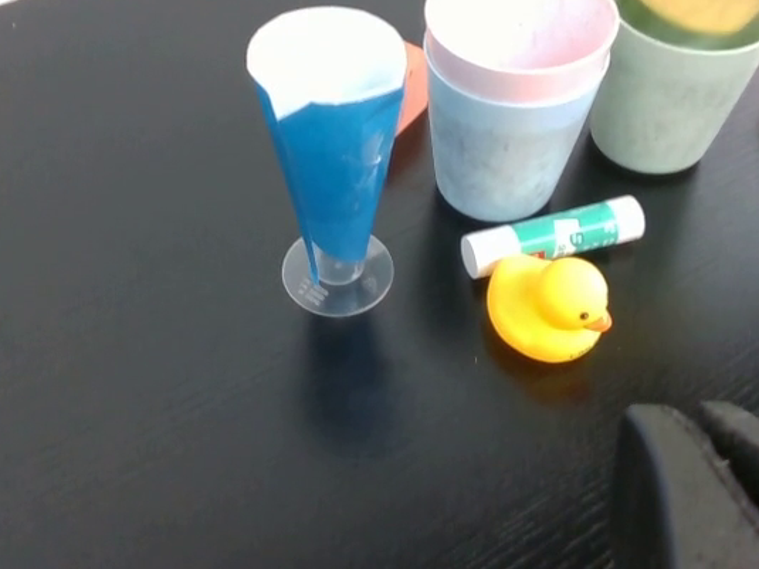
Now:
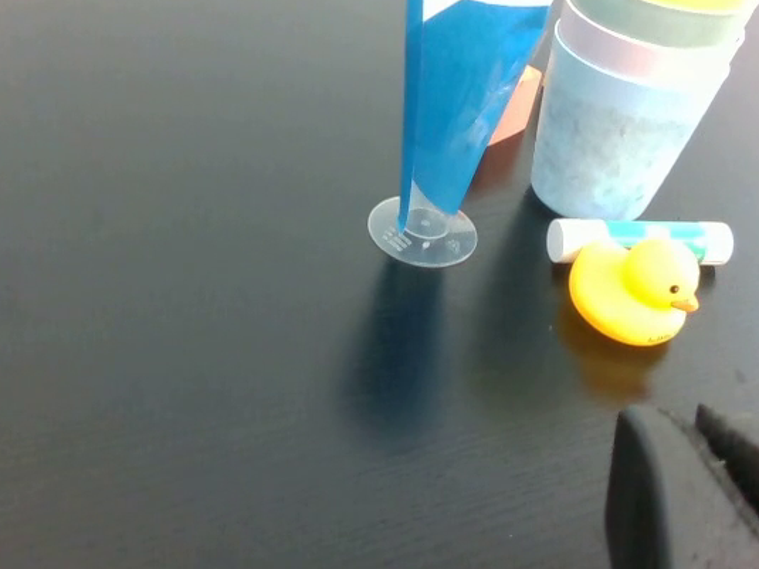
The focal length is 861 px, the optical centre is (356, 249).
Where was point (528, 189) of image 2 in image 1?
[435, 190]
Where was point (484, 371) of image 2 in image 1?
[419, 430]
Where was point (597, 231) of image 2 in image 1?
[507, 244]
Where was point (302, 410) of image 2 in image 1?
[252, 526]
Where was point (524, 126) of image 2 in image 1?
[421, 109]
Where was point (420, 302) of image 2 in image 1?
[347, 363]
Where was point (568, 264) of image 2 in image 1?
[485, 279]
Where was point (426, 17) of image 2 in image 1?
[279, 117]
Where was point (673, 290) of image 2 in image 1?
[583, 316]
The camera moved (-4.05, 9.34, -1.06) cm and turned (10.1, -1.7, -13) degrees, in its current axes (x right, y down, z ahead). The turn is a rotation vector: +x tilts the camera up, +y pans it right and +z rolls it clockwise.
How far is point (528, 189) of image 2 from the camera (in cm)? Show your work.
Match in image 1: (435, 190)
Lens distortion: small
Corrected for the turn = (435, 190) rotated by (-10.1, 1.7, 13) degrees = (455, 363)
Disparity in y = 363 - 189 = 174 px
Pixels from centre = 363 - 249 = 114 px
Depth = (focal length · move down - pixels from centre · move ahead) / disparity = (861 · 9.34 - 114 · (-1.06)) / 174 = (8041.74 - (-120.84)) / 174 = 8162.58 / 174 = 46.9 cm
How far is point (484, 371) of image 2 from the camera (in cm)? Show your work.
Match in image 1: (419, 430)
Lens distortion: small
Corrected for the turn = (419, 430) rotated by (-10.1, 1.7, 13) degrees = (386, 609)
Disparity in y = 609 - 371 = 238 px
Pixels from centre = 609 - 249 = 360 px
Depth = (focal length · move down - pixels from centre · move ahead) / disparity = (861 · 9.34 - 360 · (-1.06)) / 238 = (8041.74 - (-381.6)) / 238 = 8423.34 / 238 = 35.4 cm
